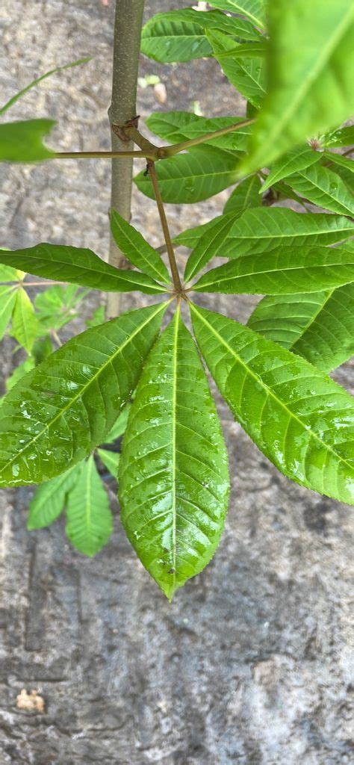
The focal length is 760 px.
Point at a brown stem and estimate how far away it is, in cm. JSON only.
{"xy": [164, 227], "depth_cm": 40.4}
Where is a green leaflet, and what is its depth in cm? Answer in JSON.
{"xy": [173, 465], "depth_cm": 37.3}
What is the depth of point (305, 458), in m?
0.355
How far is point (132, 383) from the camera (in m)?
0.391
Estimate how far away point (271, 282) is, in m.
0.384
